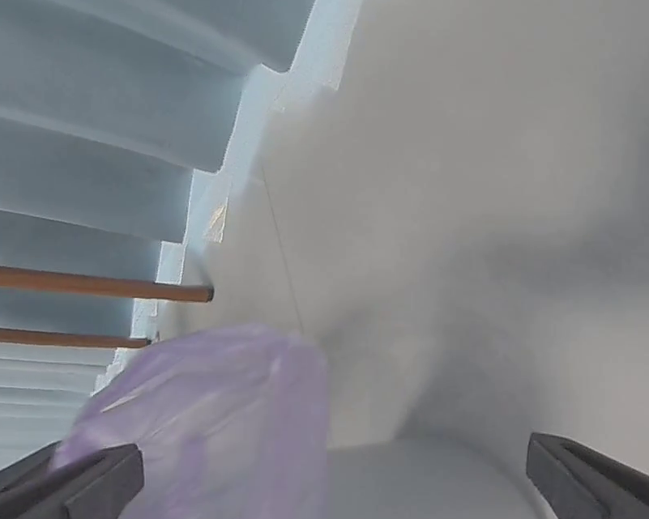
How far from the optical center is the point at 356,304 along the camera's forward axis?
0.388 metres

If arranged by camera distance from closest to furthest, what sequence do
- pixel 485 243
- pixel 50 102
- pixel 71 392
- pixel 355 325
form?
pixel 485 243
pixel 355 325
pixel 50 102
pixel 71 392

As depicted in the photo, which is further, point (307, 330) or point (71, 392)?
point (71, 392)

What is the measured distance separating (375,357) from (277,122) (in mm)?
351

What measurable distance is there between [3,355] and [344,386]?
0.979m

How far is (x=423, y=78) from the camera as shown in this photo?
0.354 meters

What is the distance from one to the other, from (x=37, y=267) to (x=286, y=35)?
58.6 centimetres

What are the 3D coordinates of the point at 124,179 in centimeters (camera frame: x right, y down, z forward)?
(-31.8, -12.5, 62.3)

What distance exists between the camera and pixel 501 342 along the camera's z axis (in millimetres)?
270

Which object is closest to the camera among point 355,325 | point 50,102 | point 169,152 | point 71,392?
point 355,325

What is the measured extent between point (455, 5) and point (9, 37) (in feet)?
1.629

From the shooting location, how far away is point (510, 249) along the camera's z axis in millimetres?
272

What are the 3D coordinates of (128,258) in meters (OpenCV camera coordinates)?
(-0.378, 0.000, 0.767)

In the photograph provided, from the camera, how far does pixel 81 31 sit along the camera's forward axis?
0.435m

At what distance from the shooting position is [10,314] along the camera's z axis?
74.3 centimetres

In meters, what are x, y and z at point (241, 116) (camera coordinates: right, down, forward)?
(-0.130, -0.222, 0.626)

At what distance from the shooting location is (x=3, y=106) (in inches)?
16.10

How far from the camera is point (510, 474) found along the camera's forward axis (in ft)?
0.813

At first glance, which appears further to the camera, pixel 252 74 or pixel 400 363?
pixel 252 74

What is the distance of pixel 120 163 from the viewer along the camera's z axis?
24.02 inches

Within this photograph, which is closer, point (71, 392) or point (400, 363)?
point (400, 363)

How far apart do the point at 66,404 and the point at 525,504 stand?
1481 millimetres

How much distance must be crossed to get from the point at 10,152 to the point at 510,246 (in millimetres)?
647
